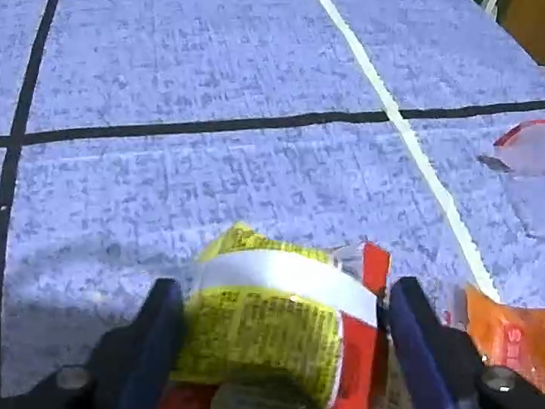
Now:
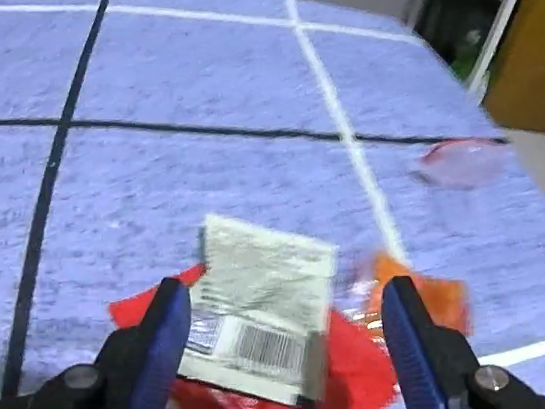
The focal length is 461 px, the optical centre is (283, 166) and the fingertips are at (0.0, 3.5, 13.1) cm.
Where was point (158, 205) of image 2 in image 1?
[152, 256]
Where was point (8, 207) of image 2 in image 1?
out of view
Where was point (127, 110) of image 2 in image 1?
[98, 110]
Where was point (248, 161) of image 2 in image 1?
[271, 169]
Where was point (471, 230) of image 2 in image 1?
out of view
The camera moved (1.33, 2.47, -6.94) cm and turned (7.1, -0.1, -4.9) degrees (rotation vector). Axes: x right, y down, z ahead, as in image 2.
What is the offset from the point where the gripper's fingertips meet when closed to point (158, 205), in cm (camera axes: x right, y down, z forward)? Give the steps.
Match in image 1: (152, 256)
Lens distortion: small
Corrected for the turn = (152, 256) rotated by (-7.1, 0.1, 4.9) degrees = (139, 305)
Disparity in y = 305 - 205 = 100 px
Pixels from centre = 305 - 166 = 139 px
Depth = (focal length × move down - pixels from centre × move ahead) / disparity = (461 × 2.47 - 139 × (-6.94)) / 100 = (1138.67 - (-964.66)) / 100 = 2103.33 / 100 = 21.0 cm
Right of the camera = (x - centre x) × depth / focal length = (158 - 283) × 21.0 / 461 = -5.7 cm
Down from the camera = (y - centre y) × depth / focal length = (205 - 166) × 21.0 / 461 = 1.8 cm
Offset = (right, down, depth) - fingertips = (-5.7, 1.8, 21.0) - (0.0, 3.5, 13.1) = (-5.7, -1.7, 7.9) cm
Between the fingers? no
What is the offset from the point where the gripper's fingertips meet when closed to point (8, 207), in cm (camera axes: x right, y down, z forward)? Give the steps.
Match in image 1: out of view, so can't triangulate
Depth ≈ 18.4 cm
Right of the camera ≈ -12.6 cm
Down from the camera ≈ 1.9 cm
Offset = (right, down, depth) - fingertips = (-12.6, 1.9, 18.4) - (0.0, 3.5, 13.1) = (-12.6, -1.6, 5.3) cm
Between the fingers? no
